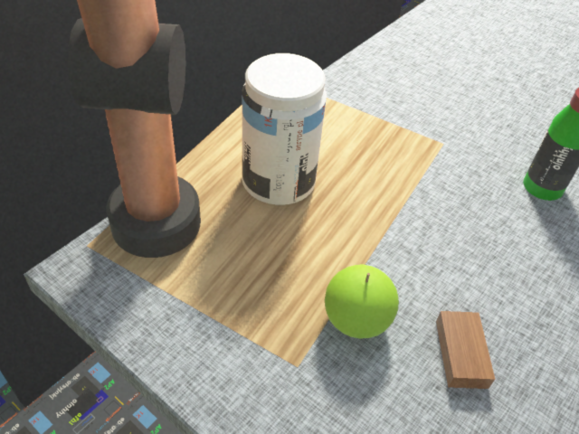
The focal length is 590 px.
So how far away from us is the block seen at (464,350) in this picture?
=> About 48.6 centimeters.
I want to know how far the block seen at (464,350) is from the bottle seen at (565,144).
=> About 24.0 centimeters.
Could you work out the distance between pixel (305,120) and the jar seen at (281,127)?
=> About 2.2 centimeters.
